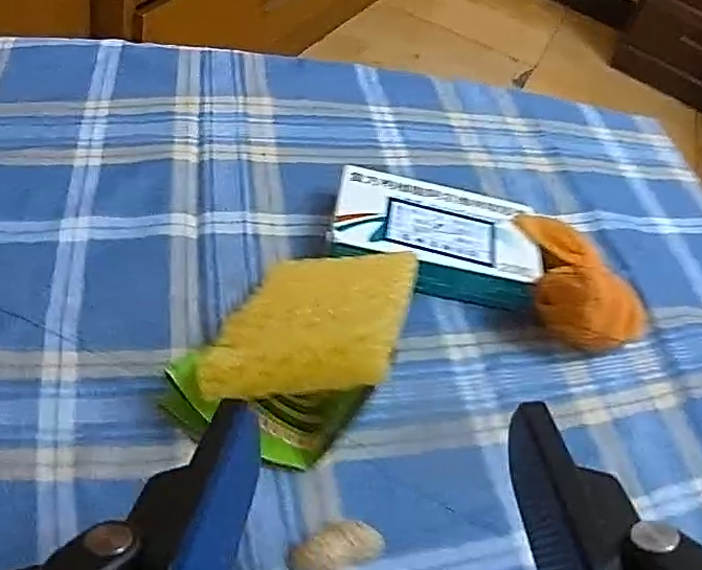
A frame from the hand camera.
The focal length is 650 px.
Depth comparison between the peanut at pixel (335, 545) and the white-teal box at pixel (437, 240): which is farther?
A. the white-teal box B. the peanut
A
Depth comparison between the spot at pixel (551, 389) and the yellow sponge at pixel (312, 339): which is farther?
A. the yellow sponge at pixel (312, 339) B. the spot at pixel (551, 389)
B
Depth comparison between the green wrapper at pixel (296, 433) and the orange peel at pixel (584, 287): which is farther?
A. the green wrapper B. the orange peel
B
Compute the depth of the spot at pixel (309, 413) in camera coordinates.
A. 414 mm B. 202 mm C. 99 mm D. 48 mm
B
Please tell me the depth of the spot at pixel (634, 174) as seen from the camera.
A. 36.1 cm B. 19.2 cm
A
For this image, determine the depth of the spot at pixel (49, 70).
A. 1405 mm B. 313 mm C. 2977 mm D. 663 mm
B
